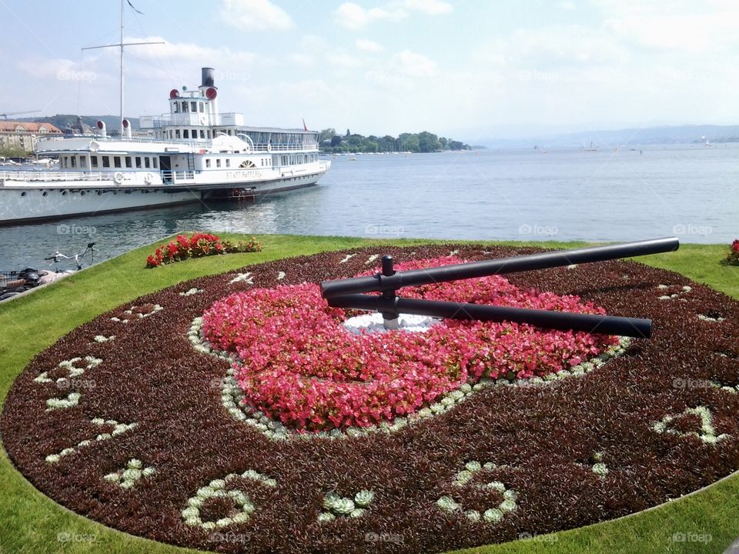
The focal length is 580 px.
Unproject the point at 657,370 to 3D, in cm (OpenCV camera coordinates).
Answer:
(333, 108, 674)

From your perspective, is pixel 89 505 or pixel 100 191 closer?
pixel 89 505

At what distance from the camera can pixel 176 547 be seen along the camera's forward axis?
470 centimetres

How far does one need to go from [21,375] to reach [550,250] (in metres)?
10.5

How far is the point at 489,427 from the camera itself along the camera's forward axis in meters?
5.86

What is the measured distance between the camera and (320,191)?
223 ft

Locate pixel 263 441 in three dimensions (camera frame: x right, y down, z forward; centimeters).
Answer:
(-108, 168, 597)

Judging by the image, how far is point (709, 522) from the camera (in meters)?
4.52

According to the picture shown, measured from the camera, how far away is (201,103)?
5353 centimetres

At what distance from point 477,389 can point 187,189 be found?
45.9 meters

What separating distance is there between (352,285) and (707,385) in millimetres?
4337

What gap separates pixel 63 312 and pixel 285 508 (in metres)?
8.00

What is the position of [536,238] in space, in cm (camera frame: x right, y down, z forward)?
(977, -222, 3403)

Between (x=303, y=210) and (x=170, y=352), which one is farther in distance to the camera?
(x=303, y=210)

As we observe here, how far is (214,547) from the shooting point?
4.67 metres

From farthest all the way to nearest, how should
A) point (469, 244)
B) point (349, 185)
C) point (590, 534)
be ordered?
point (349, 185) → point (469, 244) → point (590, 534)

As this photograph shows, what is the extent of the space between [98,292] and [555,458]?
1010 cm

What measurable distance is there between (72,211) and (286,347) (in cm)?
4065

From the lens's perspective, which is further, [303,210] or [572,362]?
[303,210]

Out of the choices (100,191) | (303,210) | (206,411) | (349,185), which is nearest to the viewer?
(206,411)

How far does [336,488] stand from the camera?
514cm

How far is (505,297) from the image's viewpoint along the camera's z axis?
9148 millimetres

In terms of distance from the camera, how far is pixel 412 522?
4.70 m
